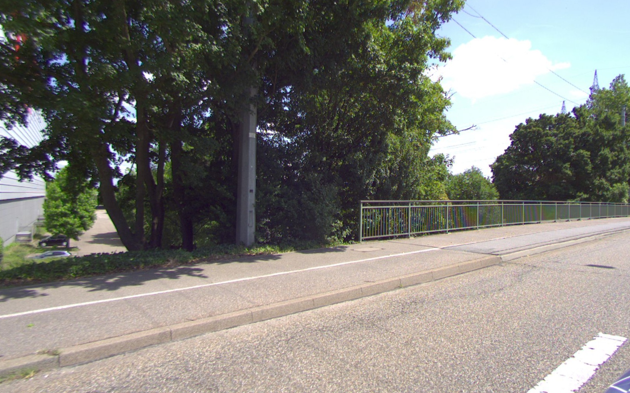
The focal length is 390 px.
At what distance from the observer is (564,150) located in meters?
40.9

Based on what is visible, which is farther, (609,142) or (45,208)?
(45,208)

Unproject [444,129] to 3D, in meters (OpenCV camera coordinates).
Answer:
(6.42, -3.17, 19.13)

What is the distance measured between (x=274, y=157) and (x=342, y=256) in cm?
377

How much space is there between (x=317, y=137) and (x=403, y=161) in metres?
3.01

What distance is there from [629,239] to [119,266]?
17.2 metres

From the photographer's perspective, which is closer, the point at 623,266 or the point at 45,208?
the point at 623,266

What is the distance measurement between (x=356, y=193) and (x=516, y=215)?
32.6 feet

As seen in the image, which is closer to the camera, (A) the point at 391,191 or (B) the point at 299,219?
(B) the point at 299,219

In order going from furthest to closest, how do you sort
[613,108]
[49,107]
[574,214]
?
[613,108], [574,214], [49,107]

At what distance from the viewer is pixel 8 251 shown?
4468 centimetres

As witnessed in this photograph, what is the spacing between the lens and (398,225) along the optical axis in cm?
1313

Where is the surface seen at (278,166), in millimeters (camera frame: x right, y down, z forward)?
(-994, -781, 10526)

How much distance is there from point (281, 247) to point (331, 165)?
4.43 metres

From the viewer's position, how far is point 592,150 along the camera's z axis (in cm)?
4020

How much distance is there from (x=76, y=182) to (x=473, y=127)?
17966mm

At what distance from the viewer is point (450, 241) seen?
38.6 feet

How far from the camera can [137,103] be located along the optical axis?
926cm

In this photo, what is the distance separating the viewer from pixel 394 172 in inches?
507

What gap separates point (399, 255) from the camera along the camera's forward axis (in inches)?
355

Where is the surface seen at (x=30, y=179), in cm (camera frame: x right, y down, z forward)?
(-860, -50, 1160)

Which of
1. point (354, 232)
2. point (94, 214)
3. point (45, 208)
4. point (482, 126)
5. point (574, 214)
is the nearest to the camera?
point (354, 232)

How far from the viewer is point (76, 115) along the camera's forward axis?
6.63m
